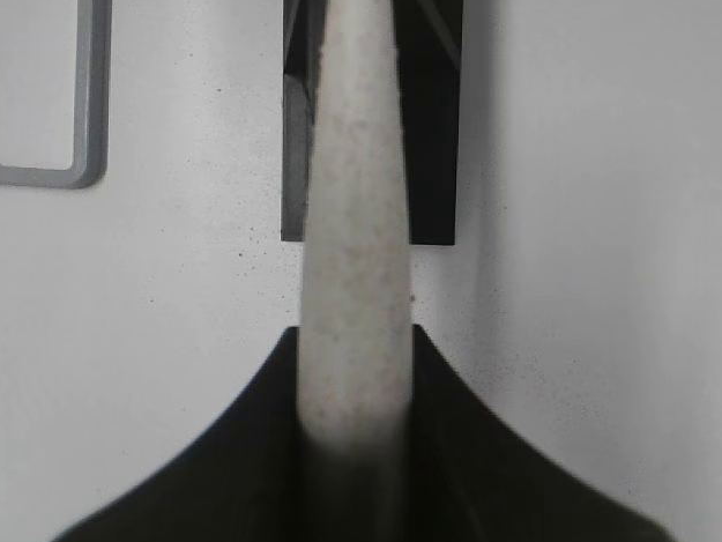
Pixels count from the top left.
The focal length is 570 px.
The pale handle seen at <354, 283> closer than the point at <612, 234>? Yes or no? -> Yes.
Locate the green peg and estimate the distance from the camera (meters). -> I'd need a view that shows the green peg, and this one doesn't.
